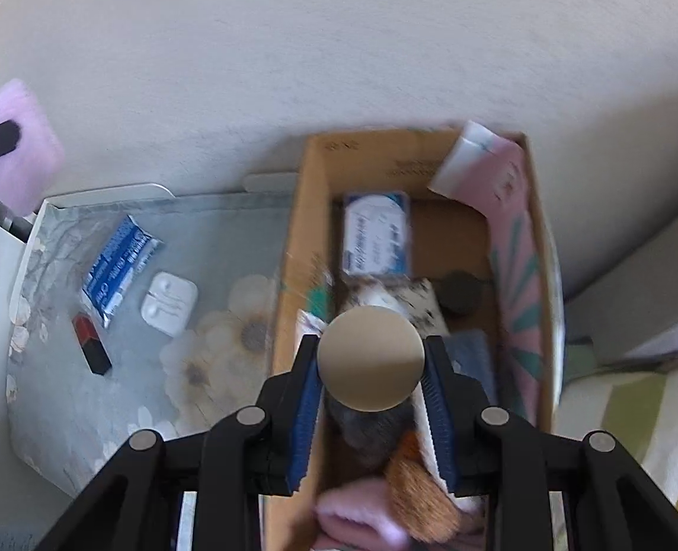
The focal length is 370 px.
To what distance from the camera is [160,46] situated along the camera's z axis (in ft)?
0.671

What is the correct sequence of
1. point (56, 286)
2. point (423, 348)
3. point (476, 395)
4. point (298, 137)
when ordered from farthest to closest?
1. point (56, 286)
2. point (298, 137)
3. point (423, 348)
4. point (476, 395)

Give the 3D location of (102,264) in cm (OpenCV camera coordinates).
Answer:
(-27.5, -0.7, 35.9)

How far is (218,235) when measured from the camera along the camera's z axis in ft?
1.199

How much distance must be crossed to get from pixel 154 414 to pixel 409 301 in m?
0.271

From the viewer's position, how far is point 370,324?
0.382ft

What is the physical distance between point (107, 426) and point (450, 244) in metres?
0.407

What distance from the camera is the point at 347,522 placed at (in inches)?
7.98

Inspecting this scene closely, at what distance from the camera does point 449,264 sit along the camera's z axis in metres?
0.299

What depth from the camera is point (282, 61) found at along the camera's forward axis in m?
0.211

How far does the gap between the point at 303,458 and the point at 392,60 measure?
21.2 cm

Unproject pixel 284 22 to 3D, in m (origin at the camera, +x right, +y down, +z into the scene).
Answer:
(-0.036, -0.150, 0.179)

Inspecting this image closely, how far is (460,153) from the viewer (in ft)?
0.819

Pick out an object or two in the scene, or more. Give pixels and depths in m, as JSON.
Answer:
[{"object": "blue packet", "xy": [120, 264], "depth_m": 0.360}, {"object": "round beige disc", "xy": [370, 359], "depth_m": 0.114}, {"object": "white earphone case", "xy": [169, 295], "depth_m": 0.352}, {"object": "floral desk mat", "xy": [227, 229], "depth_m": 0.366}, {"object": "orange-brown brush", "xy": [422, 502], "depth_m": 0.185}, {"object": "red-and-black lipstick", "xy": [92, 344], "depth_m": 0.342}]

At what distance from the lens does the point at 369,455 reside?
0.750ft

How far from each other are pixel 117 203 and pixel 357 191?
1.063ft

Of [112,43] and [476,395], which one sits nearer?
[476,395]

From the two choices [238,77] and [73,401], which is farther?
[73,401]
